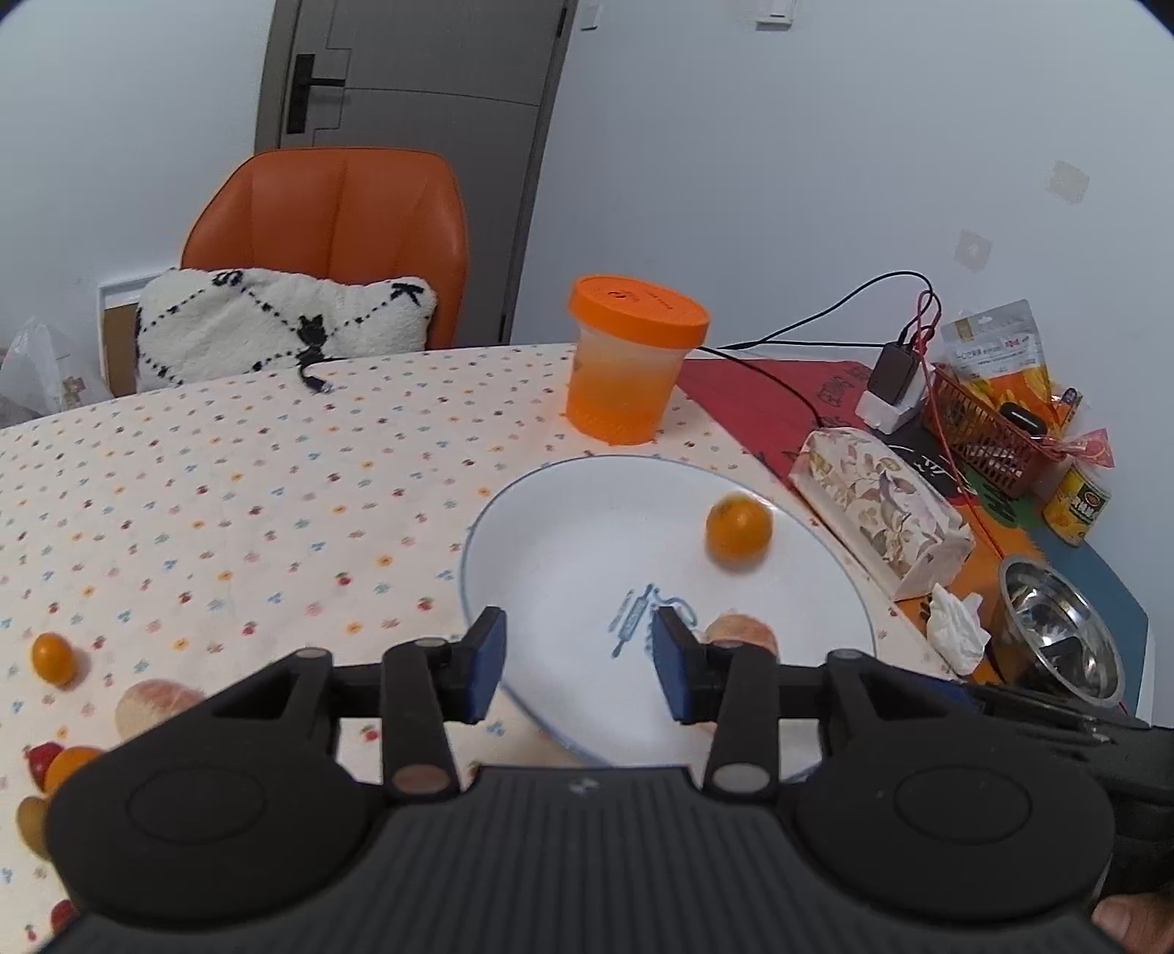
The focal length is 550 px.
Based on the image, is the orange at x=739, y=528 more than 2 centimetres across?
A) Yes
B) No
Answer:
A
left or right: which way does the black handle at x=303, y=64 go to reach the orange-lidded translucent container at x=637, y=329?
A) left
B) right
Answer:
B
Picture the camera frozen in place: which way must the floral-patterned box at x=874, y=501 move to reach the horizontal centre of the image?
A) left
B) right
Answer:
A
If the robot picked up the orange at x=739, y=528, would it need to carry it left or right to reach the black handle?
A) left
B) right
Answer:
A
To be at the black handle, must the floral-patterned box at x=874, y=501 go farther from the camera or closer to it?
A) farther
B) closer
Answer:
A
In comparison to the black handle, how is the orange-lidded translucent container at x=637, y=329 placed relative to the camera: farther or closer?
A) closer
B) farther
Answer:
A
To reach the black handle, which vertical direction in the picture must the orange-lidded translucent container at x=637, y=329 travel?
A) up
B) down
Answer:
A
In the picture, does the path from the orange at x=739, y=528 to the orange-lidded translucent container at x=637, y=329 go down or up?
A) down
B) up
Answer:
B
